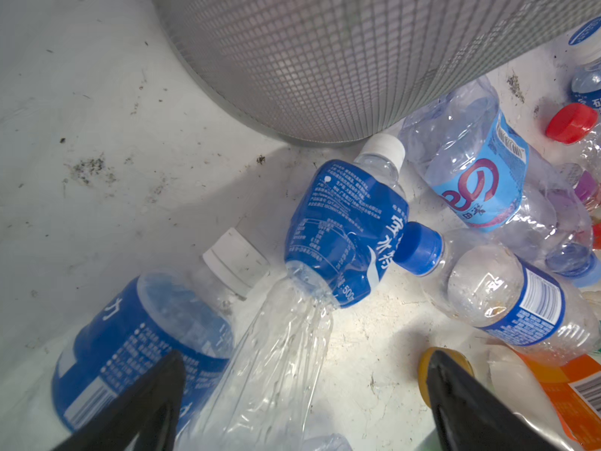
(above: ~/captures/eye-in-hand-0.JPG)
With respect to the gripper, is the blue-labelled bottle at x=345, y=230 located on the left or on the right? right
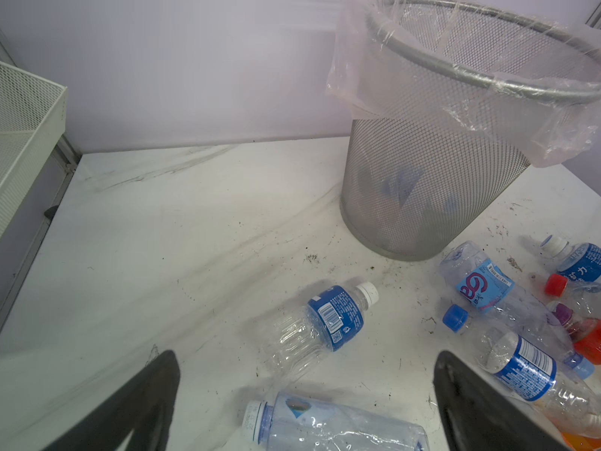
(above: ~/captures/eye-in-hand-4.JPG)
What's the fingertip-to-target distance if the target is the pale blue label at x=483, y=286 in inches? 14
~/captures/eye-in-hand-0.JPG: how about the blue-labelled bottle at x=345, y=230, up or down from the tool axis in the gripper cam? up
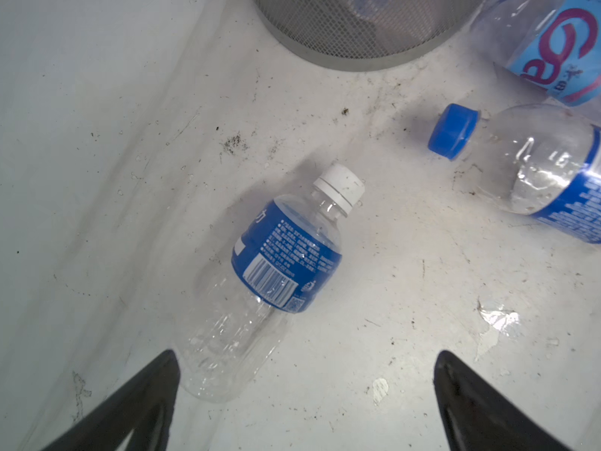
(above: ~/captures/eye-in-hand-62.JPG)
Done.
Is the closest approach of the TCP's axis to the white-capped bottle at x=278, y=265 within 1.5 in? Yep.
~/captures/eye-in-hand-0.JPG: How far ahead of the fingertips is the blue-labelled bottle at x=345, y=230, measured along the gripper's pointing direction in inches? 2
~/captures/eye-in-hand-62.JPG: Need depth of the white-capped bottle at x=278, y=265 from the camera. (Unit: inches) 6
